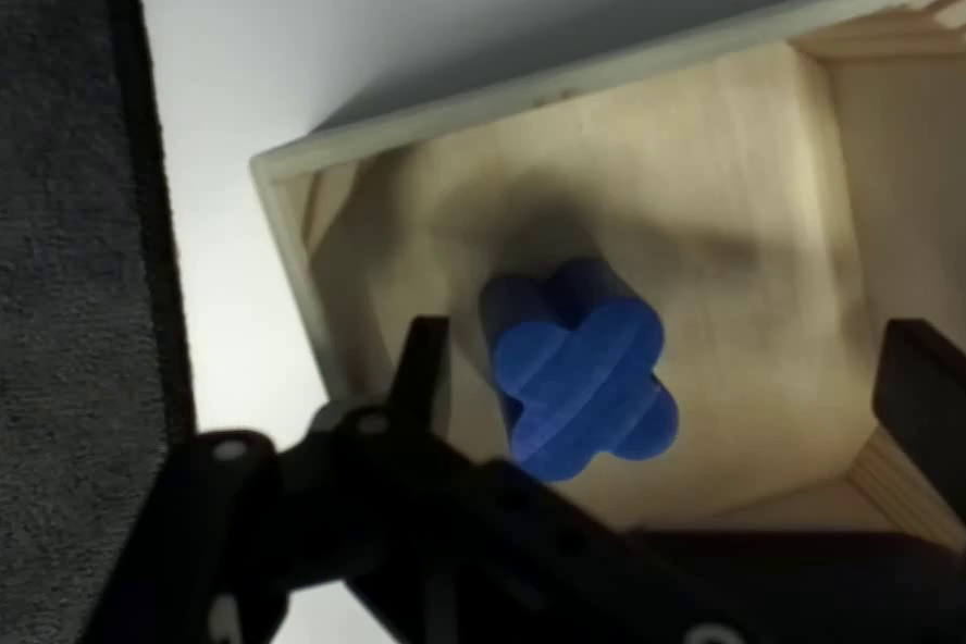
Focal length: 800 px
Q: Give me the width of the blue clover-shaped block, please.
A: Close to 35 mm.
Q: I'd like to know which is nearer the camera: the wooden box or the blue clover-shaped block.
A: The blue clover-shaped block is closest.
